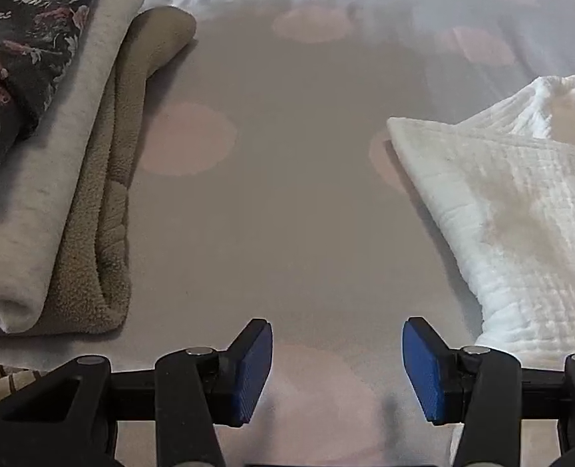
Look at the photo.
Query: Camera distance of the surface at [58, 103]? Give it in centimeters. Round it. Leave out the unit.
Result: 21
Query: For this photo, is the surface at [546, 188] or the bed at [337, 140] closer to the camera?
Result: surface at [546, 188]
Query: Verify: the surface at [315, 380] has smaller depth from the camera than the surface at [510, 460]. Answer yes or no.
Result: No
